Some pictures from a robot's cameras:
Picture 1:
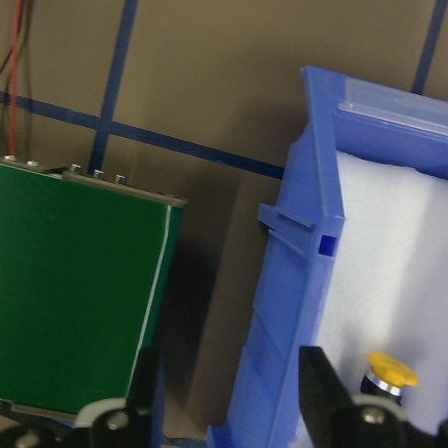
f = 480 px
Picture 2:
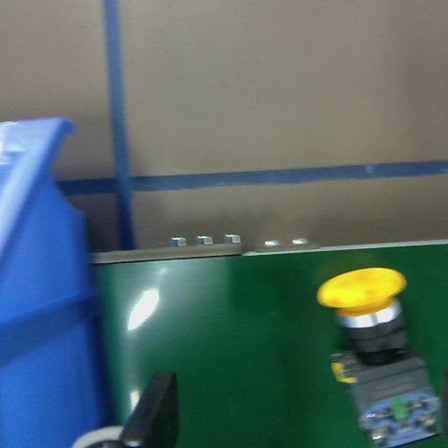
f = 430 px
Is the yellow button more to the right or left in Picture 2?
right

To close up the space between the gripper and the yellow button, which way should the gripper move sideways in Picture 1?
right

